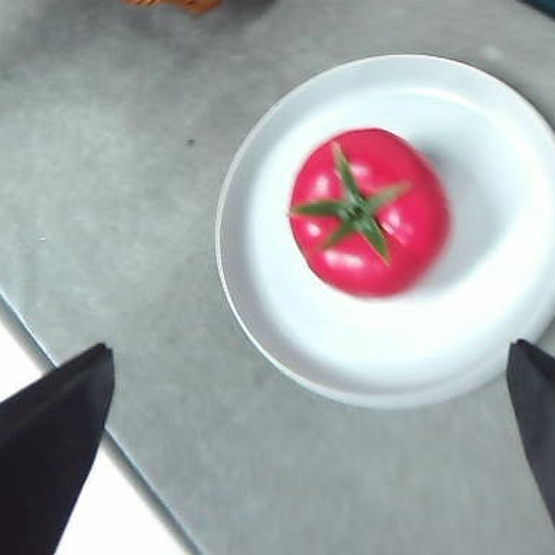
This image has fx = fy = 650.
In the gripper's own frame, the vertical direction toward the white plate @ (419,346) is down.
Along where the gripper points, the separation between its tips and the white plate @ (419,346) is 17.0 centimetres.
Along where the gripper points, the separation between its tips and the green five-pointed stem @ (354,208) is 16.6 centimetres.
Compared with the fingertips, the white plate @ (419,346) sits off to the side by 5.3 centimetres right.
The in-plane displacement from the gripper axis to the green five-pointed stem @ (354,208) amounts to 1.9 centimetres right and 3.4 centimetres down.
